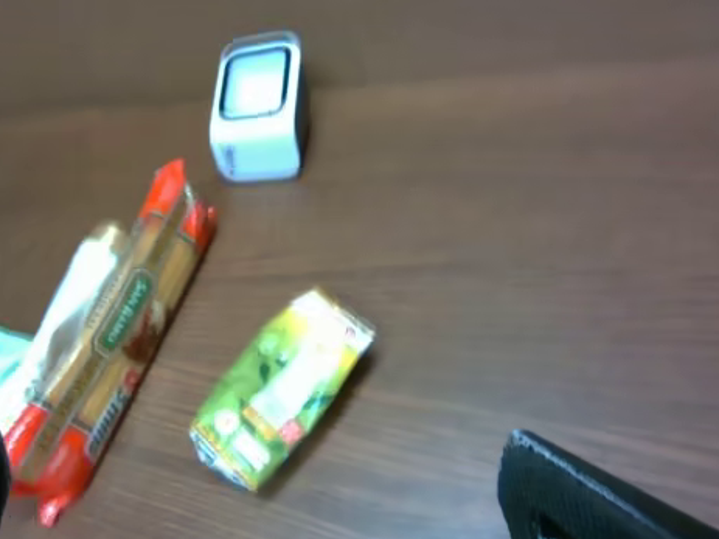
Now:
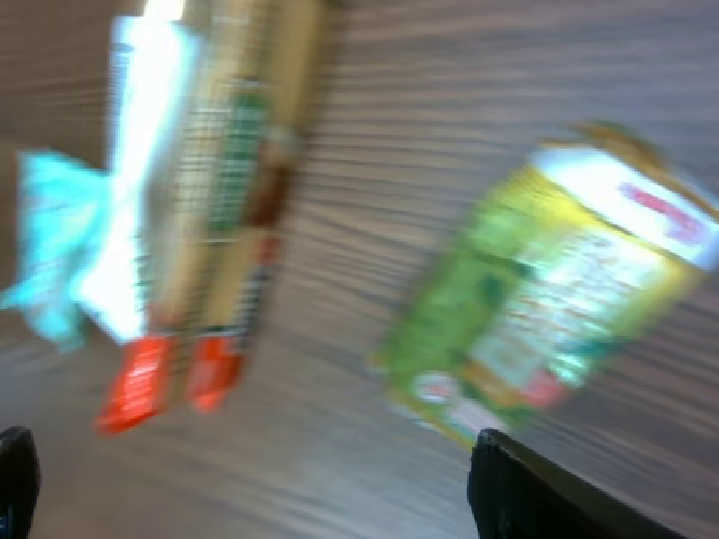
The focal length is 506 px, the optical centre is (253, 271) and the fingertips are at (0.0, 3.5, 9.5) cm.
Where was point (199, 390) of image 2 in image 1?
[58, 474]
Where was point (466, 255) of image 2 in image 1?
[254, 354]
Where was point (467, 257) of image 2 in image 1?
[254, 354]
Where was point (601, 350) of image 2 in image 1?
[322, 404]
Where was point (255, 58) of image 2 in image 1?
[152, 260]
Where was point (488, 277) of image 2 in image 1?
[264, 364]
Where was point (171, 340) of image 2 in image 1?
[47, 415]
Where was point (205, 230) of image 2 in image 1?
[98, 344]
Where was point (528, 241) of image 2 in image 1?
[284, 343]
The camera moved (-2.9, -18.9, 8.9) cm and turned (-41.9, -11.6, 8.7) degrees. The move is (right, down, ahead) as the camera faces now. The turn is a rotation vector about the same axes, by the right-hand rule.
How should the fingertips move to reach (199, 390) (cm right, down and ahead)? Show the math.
In image 1: (58, 474)
Lens distortion: small
With the camera's turn undone = (58, 474) rotated by (41.9, 11.6, -8.7) degrees = (178, 104)
Shift in y = 104 - 390 = -286 px
Pixels from centre = 104 - 271 = -167 px
Depth = (focal length · move down - pixels from centre · move ahead) / shift = (506 · (-18.9) - (-167) · 8.9) / (-286) = (-9563.4 - (-1486.3)) / (-286) = -8077.1 / (-286) = 28.2 cm
Right of the camera = (x - centre x) · depth / focal length = (199 - 253) · 28.2 / 506 = -3.0 cm
Down from the camera = (y - centre y) · depth / focal length = (390 - 271) · 28.2 / 506 = 6.6 cm
From the fingertips = (right, down, depth) - fingertips = (-3.0, 6.6, 28.2) - (0.0, 3.5, 9.5) = (-3.0, 3.1, 18.7) cm
Between the fingers? no
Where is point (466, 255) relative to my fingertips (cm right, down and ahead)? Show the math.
In image 1: (254, 354)
Lens distortion: small
With the camera's turn undone = (254, 354) rotated by (41.9, 11.6, -8.7) degrees = (354, -66)
Shift in y = -66 - 255 = -321 px
Pixels from centre = -66 - 271 = -337 px
Depth = (focal length · move down - pixels from centre · move ahead) / shift = (506 · (-18.9) - (-337) · 8.9) / (-321) = (-9563.4 - (-2999.3)) / (-321) = -6564.1 / (-321) = 20.4 cm
Right of the camera = (x - centre x) · depth / focal length = (466 - 253) · 20.4 / 506 = 8.6 cm
Down from the camera = (y - centre y) · depth / focal length = (255 - 271) · 20.4 / 506 = -0.6 cm
From the fingertips = (right, down, depth) - fingertips = (8.6, -0.6, 20.4) - (0.0, 3.5, 9.5) = (8.6, -4.1, 10.9) cm
Between the fingers? no
